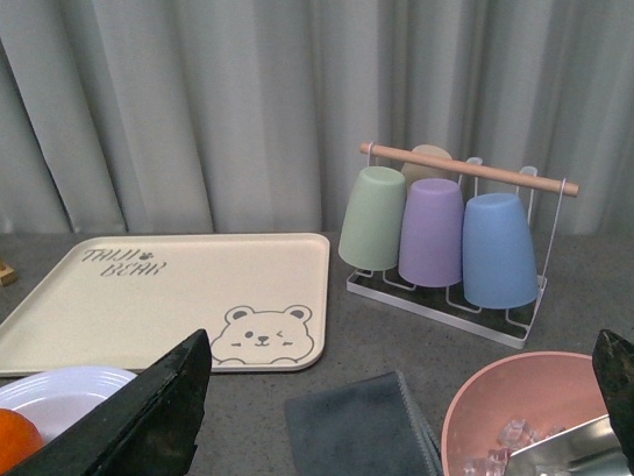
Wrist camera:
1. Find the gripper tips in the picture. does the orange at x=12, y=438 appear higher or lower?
lower
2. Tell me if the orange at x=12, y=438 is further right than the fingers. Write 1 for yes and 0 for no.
0
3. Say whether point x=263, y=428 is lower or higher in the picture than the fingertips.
lower
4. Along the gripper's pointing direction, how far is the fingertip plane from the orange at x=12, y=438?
15.3 centimeters
